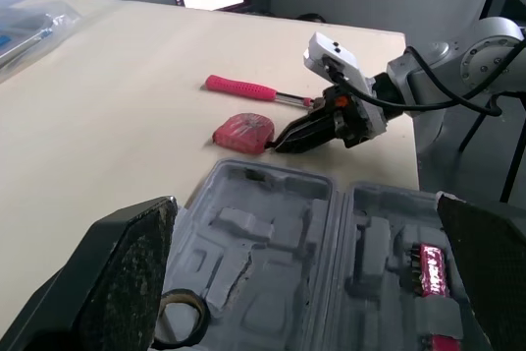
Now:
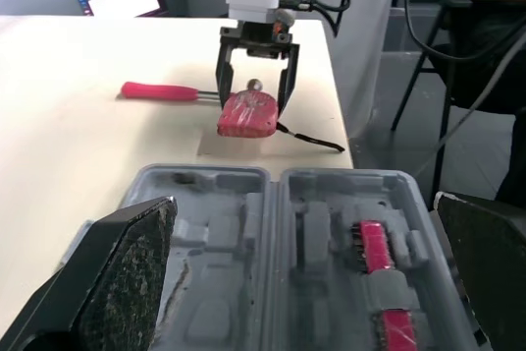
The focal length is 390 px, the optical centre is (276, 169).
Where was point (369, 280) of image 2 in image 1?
[422, 303]
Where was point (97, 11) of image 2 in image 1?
[188, 0]
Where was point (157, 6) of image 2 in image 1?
[242, 0]
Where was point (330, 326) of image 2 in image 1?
[378, 340]
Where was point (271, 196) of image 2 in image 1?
[335, 205]
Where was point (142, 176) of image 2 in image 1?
[218, 167]
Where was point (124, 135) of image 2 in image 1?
[204, 125]
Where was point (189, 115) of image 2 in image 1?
[266, 114]
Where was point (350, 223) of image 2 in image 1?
[410, 244]
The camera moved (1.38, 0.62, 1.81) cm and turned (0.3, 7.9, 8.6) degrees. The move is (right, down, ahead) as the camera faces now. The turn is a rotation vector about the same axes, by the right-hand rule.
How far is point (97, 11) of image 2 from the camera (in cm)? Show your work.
Match in image 1: (188, 0)
Lens distortion: small
With the camera's turn undone = (188, 0) rotated by (-0.3, -7.9, -8.6) degrees = (104, 14)
Parallax in x = 104 - 97 = 7 px, too small to triangulate
Estimated depth ~ 100.7 cm
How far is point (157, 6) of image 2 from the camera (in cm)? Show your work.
Match in image 1: (242, 0)
Lens distortion: small
With the camera's turn undone = (242, 0) rotated by (-0.3, -7.9, -8.6) degrees = (161, 9)
Parallax in x = 161 - 157 = 4 px, too small to triangulate
Estimated depth ~ 111.3 cm
